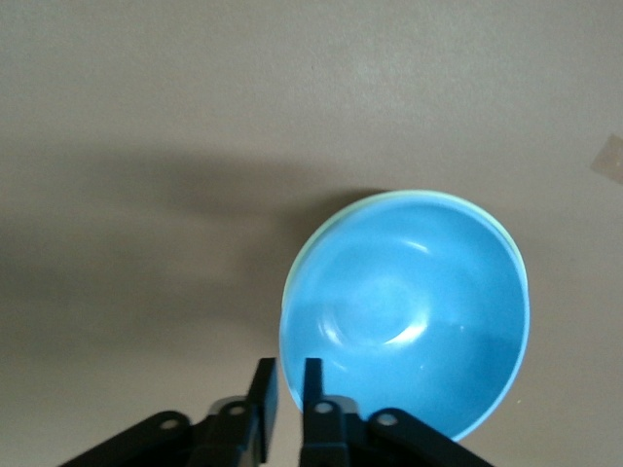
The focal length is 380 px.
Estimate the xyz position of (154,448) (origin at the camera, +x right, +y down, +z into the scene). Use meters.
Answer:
(-0.043, 0.056, 0.100)

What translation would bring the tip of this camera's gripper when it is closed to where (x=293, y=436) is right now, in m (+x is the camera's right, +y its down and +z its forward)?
(-0.006, 0.096, 0.134)

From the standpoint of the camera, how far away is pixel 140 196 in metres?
0.238

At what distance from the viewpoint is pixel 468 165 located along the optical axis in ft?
0.783

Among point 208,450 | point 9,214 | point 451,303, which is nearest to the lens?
point 208,450

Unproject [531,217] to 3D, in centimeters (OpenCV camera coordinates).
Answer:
(14.5, -1.4, 25.1)

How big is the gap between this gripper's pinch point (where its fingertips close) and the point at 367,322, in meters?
0.078

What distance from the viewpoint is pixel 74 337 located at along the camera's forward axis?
0.878ft

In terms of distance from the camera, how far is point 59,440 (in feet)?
0.969

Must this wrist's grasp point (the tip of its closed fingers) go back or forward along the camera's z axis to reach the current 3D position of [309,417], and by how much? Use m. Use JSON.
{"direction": "back", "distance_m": 0.051}

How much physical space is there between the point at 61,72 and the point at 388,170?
7.89 inches

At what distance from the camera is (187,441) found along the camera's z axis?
4.26 inches

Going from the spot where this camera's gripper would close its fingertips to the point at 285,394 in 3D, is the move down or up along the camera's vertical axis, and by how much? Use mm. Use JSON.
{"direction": "down", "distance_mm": 57}

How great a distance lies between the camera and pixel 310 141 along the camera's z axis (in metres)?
0.231

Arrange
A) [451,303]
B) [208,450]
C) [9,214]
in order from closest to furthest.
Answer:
1. [208,450]
2. [451,303]
3. [9,214]

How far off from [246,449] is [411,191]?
0.185 meters

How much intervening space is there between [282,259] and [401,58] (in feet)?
0.470

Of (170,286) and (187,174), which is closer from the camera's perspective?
(187,174)

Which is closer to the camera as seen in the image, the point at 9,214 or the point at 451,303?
the point at 451,303

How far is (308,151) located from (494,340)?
151mm

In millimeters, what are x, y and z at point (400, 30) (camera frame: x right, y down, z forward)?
(49, -118, 214)

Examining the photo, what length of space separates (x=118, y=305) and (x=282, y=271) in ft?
0.385

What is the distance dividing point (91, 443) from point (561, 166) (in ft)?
1.312

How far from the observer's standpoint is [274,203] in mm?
243

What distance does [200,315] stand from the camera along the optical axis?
26.6cm

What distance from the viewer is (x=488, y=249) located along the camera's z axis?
0.188 meters
